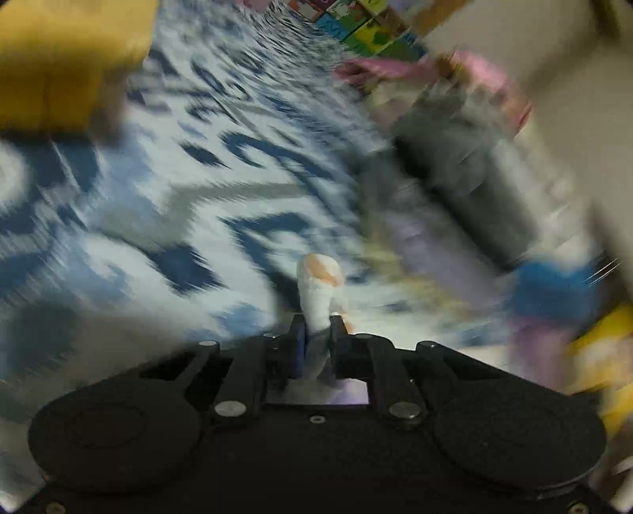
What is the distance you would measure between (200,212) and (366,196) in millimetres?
209

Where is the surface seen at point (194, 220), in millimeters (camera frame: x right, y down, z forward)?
(-67, -19, 150)

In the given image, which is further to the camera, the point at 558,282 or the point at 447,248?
the point at 558,282

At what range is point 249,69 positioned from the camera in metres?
0.34

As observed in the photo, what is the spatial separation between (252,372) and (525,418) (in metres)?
0.07

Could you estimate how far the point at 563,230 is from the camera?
0.28 m

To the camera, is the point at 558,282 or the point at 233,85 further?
the point at 558,282

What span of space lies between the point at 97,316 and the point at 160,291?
0.03m

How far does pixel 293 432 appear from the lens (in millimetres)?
55

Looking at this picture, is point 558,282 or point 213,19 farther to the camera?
point 558,282

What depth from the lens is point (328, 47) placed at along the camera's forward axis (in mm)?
1078

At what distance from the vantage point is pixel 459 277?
0.981ft

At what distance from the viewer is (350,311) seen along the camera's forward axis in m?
0.21

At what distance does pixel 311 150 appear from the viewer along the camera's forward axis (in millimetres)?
314

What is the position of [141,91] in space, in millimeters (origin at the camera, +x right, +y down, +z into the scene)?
(-133, -124, 168)

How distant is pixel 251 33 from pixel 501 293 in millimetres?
671

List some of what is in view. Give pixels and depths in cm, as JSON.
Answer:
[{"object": "garment", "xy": [320, 285], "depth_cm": 16.4}]

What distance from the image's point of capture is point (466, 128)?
0.22 metres
